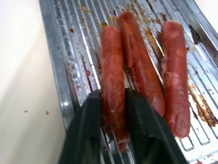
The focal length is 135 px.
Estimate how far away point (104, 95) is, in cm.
8.8
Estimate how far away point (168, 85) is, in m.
0.097
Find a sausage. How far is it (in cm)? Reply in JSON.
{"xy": [112, 85], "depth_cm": 8.8}
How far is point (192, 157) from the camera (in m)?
0.092
